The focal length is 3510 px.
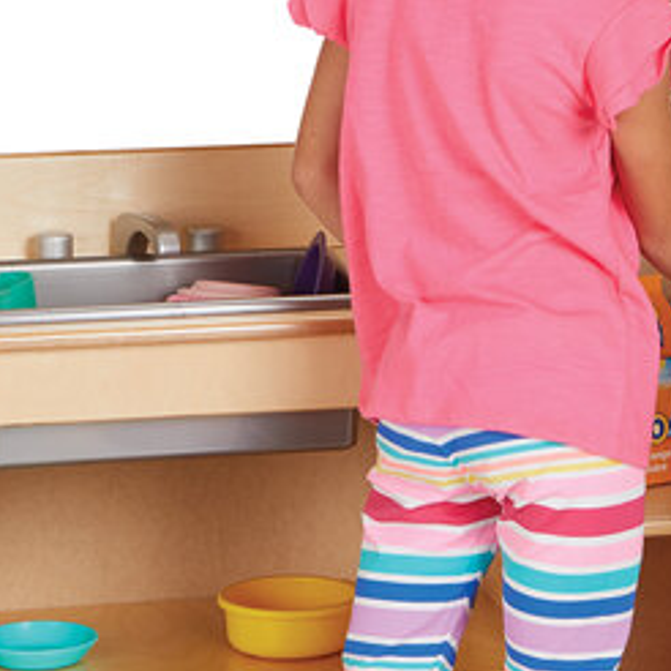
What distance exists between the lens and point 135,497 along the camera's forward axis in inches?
171

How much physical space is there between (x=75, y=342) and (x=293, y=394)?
0.84 ft

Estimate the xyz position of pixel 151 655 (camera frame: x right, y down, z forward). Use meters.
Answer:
(-0.22, 0.38, 4.17)

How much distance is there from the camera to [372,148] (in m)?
3.66

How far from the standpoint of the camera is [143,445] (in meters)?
4.00

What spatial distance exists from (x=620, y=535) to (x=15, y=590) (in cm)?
96

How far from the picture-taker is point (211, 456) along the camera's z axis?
4364mm

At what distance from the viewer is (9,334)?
12.7 ft

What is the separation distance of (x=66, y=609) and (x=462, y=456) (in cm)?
85

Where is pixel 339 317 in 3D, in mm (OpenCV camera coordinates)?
(5, -20, 3962)

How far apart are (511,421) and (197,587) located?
0.88 meters

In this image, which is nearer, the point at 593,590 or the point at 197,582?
the point at 593,590

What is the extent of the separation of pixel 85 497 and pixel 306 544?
28 cm

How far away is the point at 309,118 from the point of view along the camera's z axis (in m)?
3.86

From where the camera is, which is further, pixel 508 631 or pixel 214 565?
pixel 214 565

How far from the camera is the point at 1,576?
14.2ft

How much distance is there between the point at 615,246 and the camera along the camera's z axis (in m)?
3.65

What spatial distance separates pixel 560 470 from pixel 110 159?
94cm

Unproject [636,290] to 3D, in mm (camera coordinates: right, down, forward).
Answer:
(315, -47, 3670)

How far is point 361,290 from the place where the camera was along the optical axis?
3.75 meters
